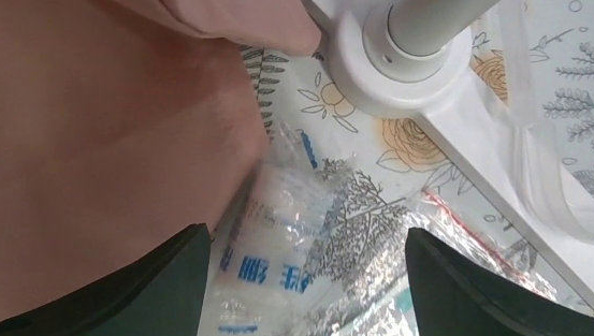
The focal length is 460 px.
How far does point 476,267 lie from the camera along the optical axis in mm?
103

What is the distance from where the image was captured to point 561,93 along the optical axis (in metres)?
0.216

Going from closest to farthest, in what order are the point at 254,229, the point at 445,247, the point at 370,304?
1. the point at 445,247
2. the point at 254,229
3. the point at 370,304

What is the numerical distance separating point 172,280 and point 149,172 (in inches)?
3.51

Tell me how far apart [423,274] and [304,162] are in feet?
0.314

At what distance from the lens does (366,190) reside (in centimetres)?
21.1

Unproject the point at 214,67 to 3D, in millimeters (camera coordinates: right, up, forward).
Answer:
(-34, 41, 192)

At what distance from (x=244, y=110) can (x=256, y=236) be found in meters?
0.053

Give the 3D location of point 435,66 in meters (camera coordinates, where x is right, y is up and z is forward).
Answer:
(0.053, 0.039, 0.176)

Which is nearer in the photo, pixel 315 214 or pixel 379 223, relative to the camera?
pixel 315 214

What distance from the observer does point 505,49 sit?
0.215m

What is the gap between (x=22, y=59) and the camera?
0.179 meters

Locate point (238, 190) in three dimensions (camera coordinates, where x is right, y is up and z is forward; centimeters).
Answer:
(-2.4, -1.0, 19.7)

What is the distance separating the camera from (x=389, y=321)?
20.9 cm

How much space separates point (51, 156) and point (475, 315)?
0.170 meters

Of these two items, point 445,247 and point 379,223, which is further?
point 379,223

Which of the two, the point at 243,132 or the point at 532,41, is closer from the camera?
the point at 243,132

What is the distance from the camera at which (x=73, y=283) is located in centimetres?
19.0

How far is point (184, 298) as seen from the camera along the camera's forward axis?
0.120m

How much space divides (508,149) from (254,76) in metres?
0.115

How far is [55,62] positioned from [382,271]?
6.39 inches

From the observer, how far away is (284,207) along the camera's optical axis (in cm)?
18.1

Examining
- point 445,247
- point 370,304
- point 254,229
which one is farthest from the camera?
point 370,304
